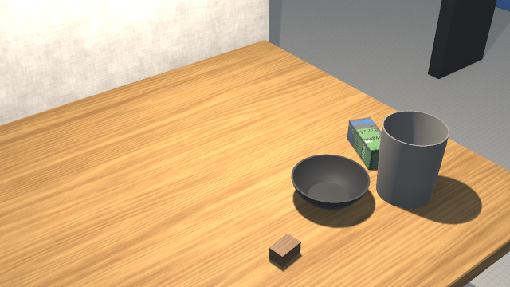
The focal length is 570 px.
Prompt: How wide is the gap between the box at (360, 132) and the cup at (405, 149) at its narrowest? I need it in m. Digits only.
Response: 0.017

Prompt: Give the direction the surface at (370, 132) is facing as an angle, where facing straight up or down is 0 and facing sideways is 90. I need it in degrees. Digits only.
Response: 0

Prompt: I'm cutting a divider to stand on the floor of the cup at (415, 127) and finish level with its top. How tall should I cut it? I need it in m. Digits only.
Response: 0.112

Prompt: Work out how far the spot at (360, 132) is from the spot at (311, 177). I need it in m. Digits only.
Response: 0.124

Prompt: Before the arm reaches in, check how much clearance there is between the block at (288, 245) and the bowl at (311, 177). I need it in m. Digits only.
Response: 0.065

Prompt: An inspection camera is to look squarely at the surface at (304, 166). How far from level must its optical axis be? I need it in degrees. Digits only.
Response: 25

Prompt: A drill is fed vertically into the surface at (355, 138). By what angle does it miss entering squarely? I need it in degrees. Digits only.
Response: 89

